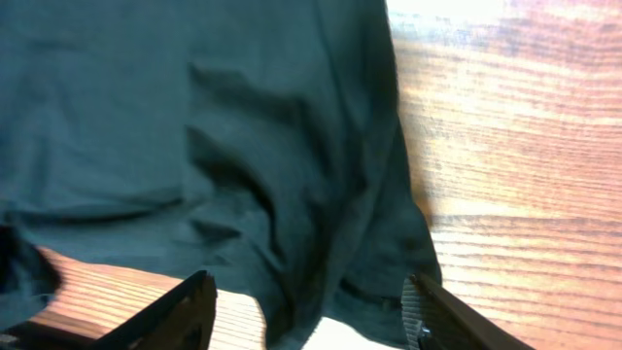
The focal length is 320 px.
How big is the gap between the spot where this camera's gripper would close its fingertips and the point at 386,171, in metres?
0.094

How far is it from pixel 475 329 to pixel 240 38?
163mm

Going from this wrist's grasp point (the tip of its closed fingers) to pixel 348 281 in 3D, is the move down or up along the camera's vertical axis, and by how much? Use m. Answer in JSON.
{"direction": "down", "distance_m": 0.030}

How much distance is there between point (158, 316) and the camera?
64 mm

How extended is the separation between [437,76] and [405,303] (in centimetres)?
11.1

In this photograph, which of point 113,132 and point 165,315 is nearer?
point 165,315

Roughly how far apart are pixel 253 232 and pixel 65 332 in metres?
0.259

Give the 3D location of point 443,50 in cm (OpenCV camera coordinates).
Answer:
(6.5, -5.9, 15.0)

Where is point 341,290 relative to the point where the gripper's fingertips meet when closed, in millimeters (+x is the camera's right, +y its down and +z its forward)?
(21, 37, 99)

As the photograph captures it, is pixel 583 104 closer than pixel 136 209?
Yes

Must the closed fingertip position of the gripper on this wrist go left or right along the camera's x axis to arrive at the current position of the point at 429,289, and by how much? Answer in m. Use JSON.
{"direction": "right", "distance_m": 0.030}

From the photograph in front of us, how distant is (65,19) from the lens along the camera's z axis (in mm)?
184

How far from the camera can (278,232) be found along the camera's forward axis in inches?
7.67

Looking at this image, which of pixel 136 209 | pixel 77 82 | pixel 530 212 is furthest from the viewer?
pixel 136 209

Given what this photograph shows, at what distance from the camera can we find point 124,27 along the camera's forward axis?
17.8 cm

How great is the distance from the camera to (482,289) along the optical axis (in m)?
0.191

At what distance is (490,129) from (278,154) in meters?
0.112

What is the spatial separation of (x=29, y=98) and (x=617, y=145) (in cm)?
34.0

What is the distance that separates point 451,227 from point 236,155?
5.21 inches

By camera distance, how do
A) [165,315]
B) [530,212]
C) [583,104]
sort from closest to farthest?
[165,315]
[583,104]
[530,212]

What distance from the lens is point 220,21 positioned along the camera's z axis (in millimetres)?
166

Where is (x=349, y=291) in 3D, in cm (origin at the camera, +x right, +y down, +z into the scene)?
(2.5, 7.2, 19.2)

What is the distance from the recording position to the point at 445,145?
0.165 m

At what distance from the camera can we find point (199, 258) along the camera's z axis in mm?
222

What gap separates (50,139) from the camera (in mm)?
218

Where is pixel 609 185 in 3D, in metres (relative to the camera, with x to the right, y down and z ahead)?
(0.150, 0.006, 0.155)
